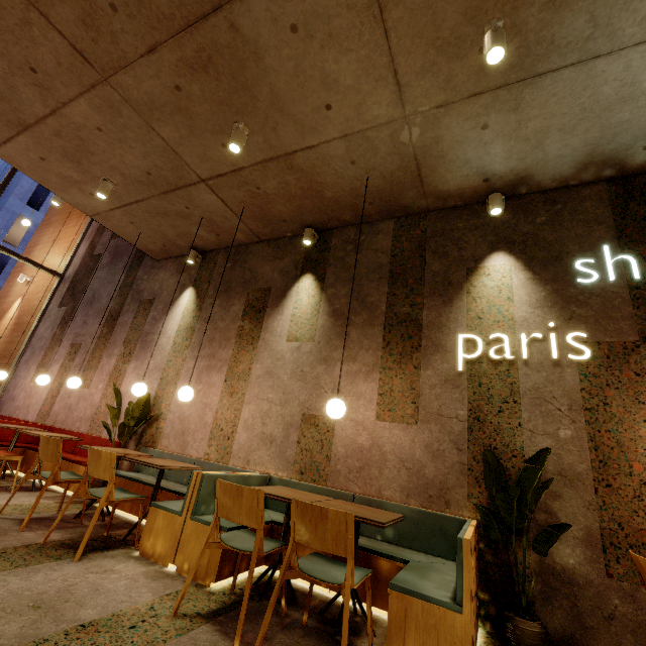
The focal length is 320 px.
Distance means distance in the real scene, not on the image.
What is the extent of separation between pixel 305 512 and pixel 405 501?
67.6 inches

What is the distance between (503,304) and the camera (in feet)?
12.2

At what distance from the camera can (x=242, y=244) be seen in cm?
625

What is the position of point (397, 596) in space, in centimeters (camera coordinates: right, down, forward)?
(48, 178, 211)

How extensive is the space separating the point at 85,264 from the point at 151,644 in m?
9.65

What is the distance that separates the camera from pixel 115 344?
6.77 metres

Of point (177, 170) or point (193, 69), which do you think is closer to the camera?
point (193, 69)

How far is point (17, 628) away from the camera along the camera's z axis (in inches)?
71.1

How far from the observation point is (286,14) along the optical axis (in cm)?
281

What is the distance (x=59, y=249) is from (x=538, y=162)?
12.6 metres

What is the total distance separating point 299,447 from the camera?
13.5 ft

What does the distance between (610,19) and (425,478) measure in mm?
4244

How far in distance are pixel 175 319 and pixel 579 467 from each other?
20.7 feet

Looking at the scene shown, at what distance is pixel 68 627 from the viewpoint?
6.18ft

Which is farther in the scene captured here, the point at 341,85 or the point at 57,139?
the point at 57,139

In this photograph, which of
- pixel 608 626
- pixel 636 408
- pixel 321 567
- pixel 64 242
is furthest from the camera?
pixel 64 242

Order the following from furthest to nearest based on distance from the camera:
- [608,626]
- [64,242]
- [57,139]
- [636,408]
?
[64,242] → [57,139] → [636,408] → [608,626]

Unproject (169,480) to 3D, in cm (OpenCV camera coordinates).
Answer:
(-222, 228, 466)

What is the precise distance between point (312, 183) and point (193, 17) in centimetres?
207

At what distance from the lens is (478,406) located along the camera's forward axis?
342 centimetres

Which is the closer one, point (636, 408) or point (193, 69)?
point (636, 408)

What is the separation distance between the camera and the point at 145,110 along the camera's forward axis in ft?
12.7

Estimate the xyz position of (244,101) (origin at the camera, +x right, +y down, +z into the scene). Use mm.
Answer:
(-868, -2460, 3586)
